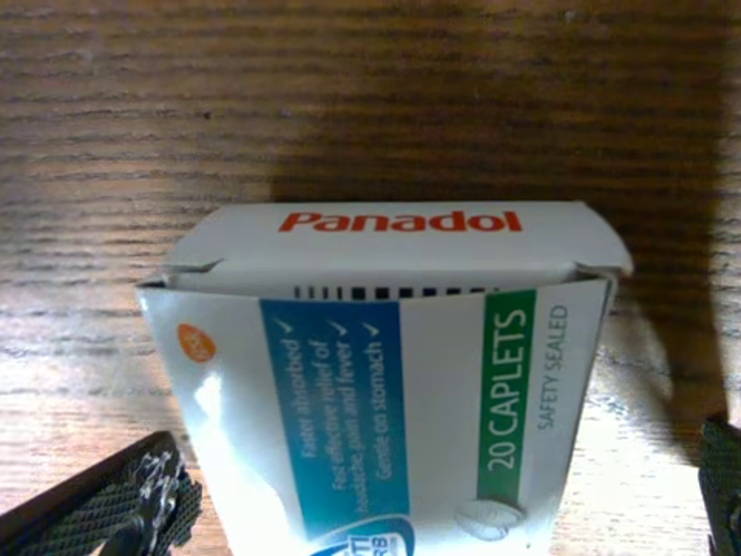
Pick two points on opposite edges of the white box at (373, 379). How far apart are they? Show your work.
True span ≈ 4.8 cm
Opposite edges: (172, 379), (587, 379)
Apparent span = 587 - 172 = 415 px
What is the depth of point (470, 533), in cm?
6.8
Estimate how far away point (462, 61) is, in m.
0.065
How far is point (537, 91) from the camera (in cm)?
6.6
